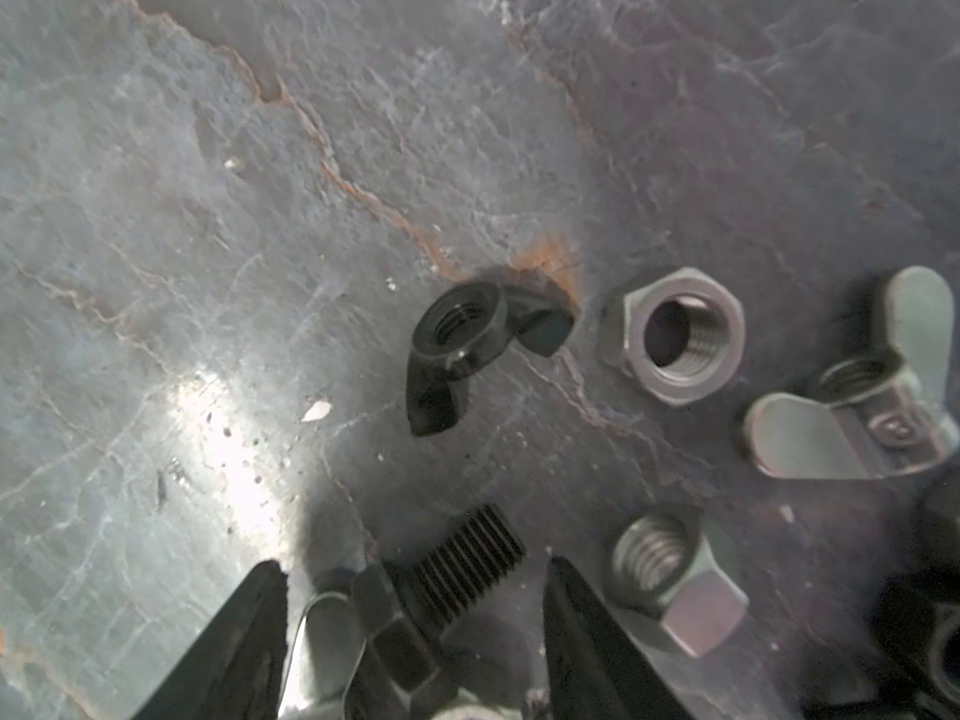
<question>In standard image pixel coordinates, would the check x(the silver nut at (689, 371)) > x(the black nut at (949, 631)) pass?</question>
<answer>No</answer>
<question>Would moving the silver nut at (689, 371) rightward in the camera view bring it horizontally closer to the black nut at (949, 631)?</question>
<answer>Yes</answer>
